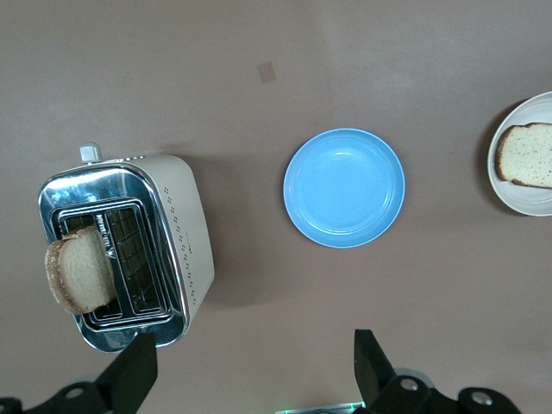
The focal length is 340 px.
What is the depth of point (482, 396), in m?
0.09
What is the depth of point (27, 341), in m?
0.65
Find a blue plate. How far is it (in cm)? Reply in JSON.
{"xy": [343, 181], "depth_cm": 56.0}
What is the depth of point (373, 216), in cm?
57.0
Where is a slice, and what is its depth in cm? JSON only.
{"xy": [79, 271], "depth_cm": 39.2}
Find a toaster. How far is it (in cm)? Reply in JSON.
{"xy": [141, 200], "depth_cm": 39.5}
